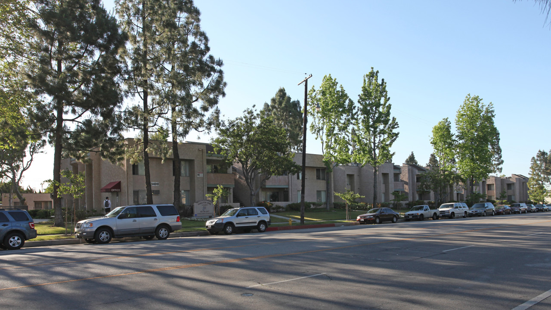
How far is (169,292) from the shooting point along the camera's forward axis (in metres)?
7.51

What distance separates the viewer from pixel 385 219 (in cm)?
3322

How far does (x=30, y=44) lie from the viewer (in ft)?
82.1

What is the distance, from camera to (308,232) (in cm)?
2128

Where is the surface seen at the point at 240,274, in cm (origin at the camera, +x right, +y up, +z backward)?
(-78, -271, -916)

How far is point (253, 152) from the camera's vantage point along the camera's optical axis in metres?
35.3

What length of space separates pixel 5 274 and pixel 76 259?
2.39 metres

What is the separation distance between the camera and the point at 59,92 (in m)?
24.2

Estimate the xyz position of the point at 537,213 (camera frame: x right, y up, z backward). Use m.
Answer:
(35.45, -7.88, -54.69)

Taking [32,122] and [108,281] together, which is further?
[32,122]

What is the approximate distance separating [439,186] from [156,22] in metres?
43.7

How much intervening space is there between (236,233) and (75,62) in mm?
15093

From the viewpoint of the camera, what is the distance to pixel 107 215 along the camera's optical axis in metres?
19.1

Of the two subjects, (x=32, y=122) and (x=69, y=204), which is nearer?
(x=32, y=122)

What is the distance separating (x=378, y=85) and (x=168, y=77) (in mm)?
27506

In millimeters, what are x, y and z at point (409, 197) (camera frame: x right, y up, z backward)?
(22487, -7183, -67875)

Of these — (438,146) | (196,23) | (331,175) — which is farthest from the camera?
(438,146)

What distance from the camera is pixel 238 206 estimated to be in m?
41.3

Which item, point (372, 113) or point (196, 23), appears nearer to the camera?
point (196, 23)

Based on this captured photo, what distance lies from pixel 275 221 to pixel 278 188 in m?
12.8

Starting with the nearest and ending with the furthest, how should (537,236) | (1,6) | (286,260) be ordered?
(286,260), (537,236), (1,6)

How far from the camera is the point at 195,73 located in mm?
30922

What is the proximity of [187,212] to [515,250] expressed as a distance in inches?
1111
